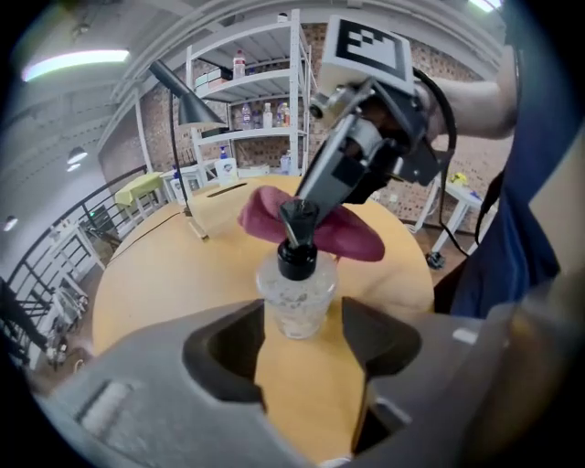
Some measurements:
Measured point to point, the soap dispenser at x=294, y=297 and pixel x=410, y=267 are 27.5 centimeters apart.
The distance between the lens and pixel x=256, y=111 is 117.3 centimeters.
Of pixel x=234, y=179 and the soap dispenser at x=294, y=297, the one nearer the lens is the soap dispenser at x=294, y=297.
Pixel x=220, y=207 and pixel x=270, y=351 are 31.3 centimeters apart.
